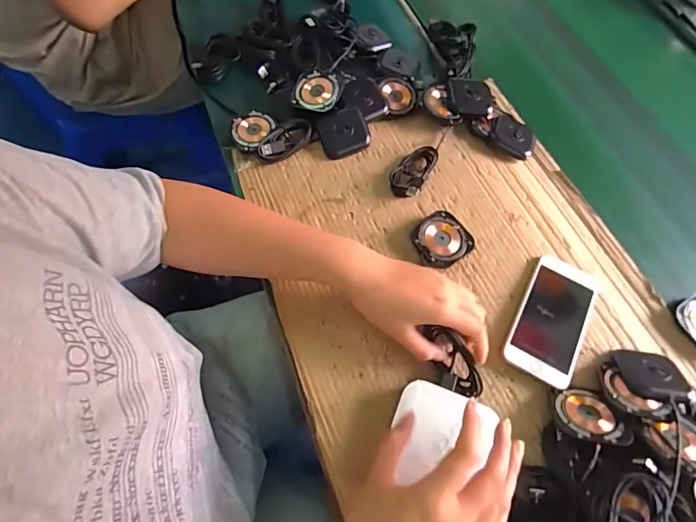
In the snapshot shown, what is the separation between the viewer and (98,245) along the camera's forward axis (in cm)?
32.8

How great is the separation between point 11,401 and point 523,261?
0.458 m

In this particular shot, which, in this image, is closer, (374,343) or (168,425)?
(168,425)

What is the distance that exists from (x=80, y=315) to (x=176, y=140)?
2.544 ft

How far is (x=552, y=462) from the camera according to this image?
38.2 cm

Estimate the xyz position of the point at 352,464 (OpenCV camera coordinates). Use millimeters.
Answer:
(4, 180, 384)

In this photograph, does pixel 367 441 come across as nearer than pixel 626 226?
Yes

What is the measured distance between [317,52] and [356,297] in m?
0.385

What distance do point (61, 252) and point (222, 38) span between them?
0.435 m

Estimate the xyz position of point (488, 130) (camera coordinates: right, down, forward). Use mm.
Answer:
(177, -164, 551)

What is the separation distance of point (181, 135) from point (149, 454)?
82.5 cm

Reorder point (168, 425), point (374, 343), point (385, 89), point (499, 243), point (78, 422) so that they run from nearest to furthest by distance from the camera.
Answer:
point (78, 422) → point (168, 425) → point (374, 343) → point (499, 243) → point (385, 89)

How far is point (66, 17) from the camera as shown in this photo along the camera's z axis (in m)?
0.618

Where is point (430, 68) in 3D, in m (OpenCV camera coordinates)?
(0.119, -0.278, 0.626)

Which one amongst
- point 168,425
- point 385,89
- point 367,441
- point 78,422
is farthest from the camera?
point 385,89

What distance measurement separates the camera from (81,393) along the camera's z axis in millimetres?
253

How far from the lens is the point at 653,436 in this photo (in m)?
0.379

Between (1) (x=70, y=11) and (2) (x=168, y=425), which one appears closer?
(2) (x=168, y=425)

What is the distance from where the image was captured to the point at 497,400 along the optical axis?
0.417m

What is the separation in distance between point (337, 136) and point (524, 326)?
11.93 inches

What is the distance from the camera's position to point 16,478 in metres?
0.206

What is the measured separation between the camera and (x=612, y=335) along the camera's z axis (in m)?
0.452

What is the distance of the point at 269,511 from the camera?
54.0cm
